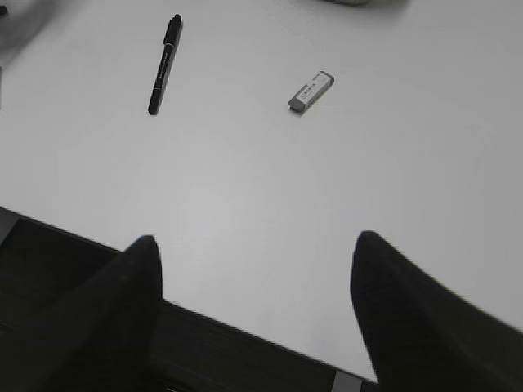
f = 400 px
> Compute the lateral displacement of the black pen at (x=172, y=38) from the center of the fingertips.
The off-center distance of the black pen at (x=172, y=38) from the gripper centerline is 3 in left.
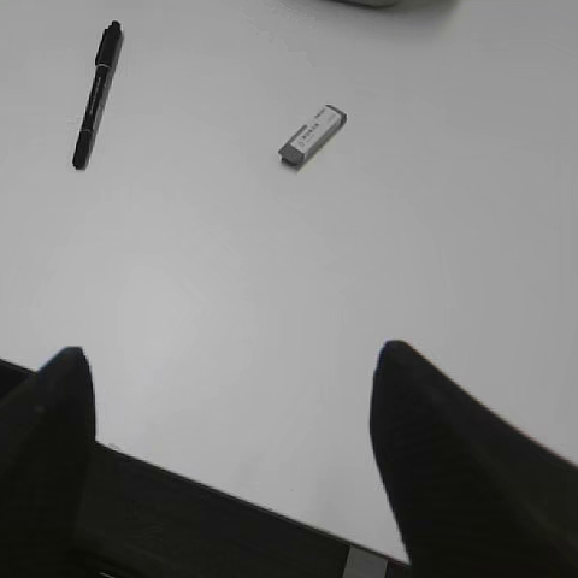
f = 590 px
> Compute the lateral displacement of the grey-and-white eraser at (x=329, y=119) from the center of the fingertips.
The off-center distance of the grey-and-white eraser at (x=329, y=119) from the gripper centerline is 3 in right.
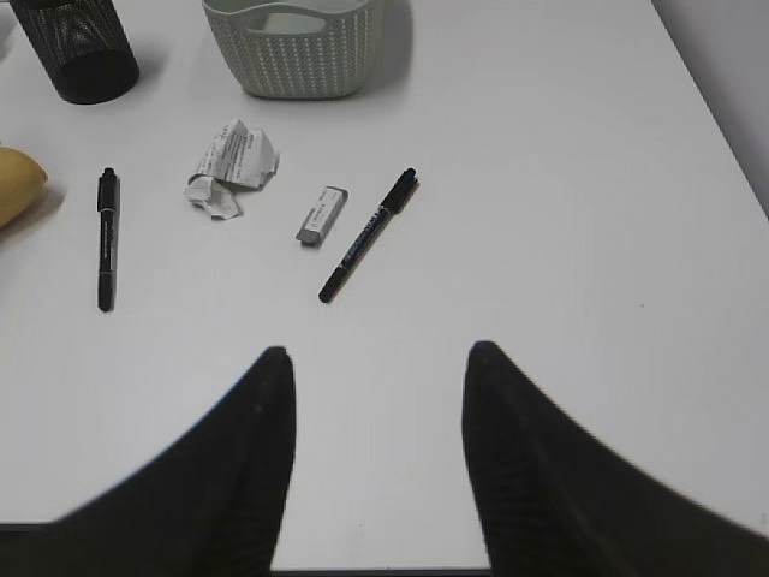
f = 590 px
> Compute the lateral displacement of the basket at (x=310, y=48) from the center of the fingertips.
The off-center distance of the basket at (x=310, y=48) from the gripper centerline is 2 in left.
